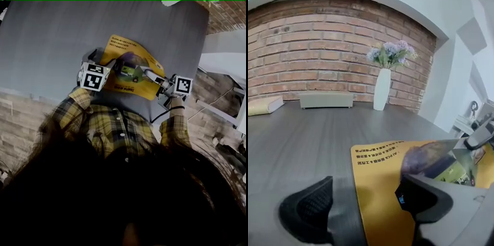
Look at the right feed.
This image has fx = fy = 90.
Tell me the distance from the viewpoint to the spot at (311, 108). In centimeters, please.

37.2cm

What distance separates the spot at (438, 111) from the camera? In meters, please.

0.658m

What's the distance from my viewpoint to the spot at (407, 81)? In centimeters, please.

66.8cm

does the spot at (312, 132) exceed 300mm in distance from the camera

no

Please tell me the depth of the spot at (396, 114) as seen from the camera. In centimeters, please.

48.2cm

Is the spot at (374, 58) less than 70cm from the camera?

yes

